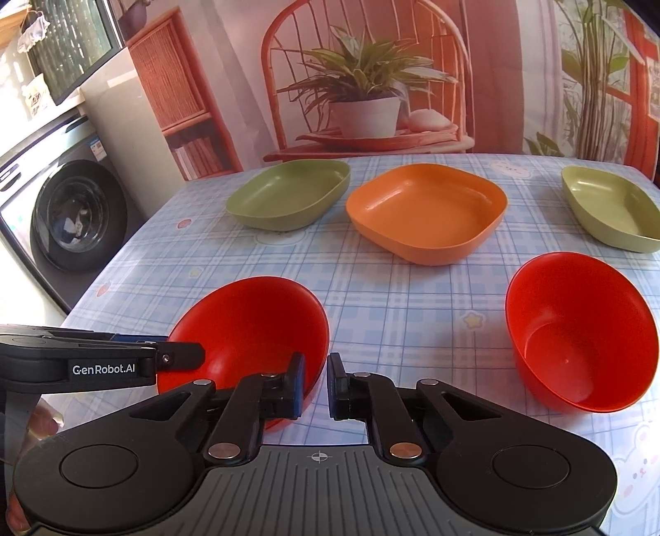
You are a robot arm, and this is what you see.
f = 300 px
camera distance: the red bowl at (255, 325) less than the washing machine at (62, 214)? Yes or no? Yes
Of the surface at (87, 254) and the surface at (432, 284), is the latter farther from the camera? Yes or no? No
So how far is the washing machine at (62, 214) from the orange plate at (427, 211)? 55.5 inches
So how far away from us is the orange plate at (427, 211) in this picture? 12.1 inches
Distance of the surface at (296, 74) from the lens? 20.4 inches
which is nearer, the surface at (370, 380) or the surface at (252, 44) The surface at (370, 380)
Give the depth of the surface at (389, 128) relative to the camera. 22.0 inches
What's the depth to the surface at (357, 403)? 3.6 inches
